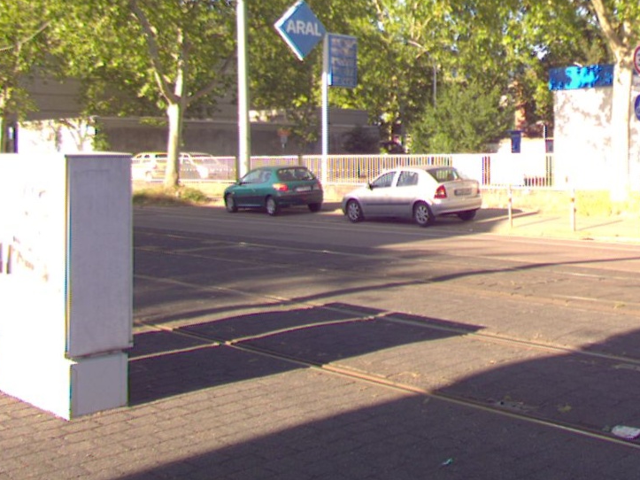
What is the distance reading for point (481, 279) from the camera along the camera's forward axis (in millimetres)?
9807

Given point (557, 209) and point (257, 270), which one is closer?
point (257, 270)

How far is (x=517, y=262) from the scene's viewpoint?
38.2 feet

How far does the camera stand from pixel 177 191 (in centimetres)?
3371

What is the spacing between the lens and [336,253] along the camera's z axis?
13.6 m

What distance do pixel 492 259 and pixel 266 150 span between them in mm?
42557

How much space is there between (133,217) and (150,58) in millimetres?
36179

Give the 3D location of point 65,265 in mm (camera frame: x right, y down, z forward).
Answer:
(-1282, 114, 5022)

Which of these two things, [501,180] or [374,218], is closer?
[374,218]

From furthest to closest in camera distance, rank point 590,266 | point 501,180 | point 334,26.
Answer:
point 334,26 → point 501,180 → point 590,266

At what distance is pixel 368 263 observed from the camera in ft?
39.1

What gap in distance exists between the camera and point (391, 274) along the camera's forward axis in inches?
426

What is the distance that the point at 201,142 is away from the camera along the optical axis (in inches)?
2037

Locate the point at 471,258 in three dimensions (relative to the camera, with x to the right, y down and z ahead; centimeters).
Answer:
(212, 27, 1227)

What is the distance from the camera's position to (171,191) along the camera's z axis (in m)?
33.7

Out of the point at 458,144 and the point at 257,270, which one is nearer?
the point at 257,270

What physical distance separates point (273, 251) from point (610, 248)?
577cm

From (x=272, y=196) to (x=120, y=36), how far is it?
43.2 feet

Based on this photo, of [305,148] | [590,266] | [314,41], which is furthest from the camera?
[305,148]

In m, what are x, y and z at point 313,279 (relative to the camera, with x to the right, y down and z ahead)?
(-0.03, 0.44, 10.51)

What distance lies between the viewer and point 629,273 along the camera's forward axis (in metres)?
10.1

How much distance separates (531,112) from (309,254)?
58.9m

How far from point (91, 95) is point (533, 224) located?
5612 centimetres
